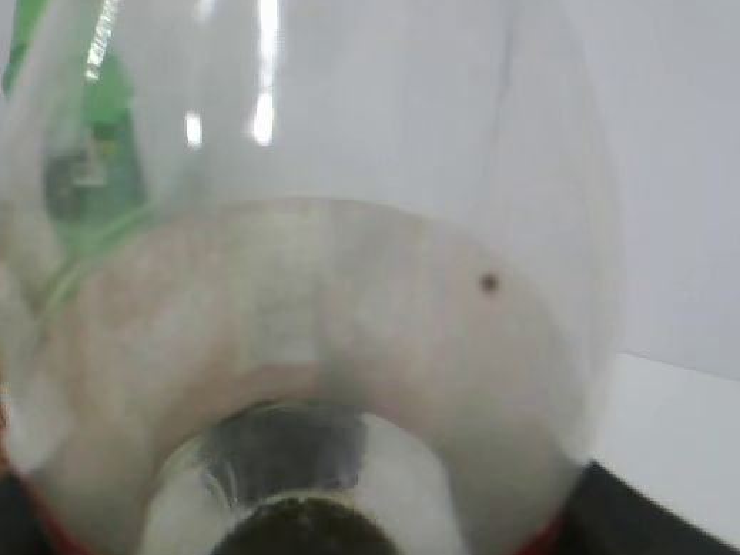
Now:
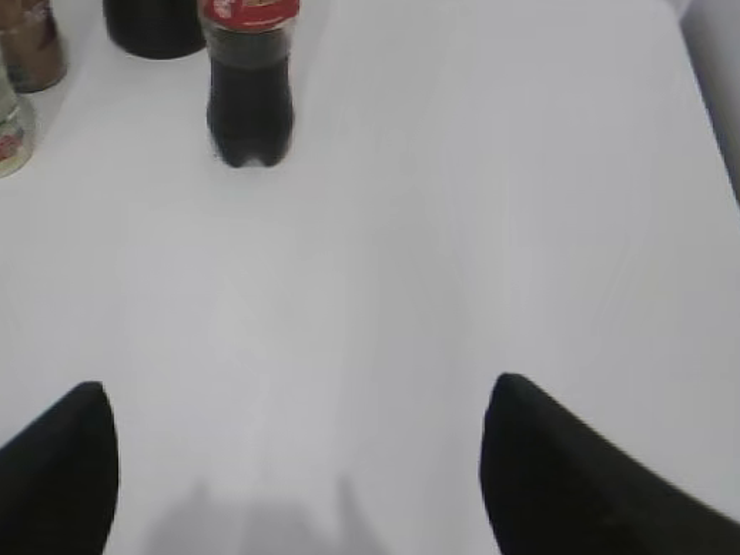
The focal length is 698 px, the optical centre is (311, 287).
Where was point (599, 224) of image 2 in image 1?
out of view
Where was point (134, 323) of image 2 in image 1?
out of view
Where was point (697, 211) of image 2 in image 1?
out of view
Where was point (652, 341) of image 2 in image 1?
out of view
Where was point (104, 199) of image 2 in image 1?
out of view
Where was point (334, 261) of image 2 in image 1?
out of view
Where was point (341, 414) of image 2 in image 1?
out of view
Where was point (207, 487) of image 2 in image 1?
out of view
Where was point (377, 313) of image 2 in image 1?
out of view
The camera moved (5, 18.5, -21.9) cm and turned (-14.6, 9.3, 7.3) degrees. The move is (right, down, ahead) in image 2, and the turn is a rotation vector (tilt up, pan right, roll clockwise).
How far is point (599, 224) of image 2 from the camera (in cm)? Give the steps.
In image 1: out of view, so can't triangulate
Depth by eye ≈ 44.0 cm
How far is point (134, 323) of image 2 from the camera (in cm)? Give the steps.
In image 1: out of view, so can't triangulate
Depth by eye ≈ 38.2 cm
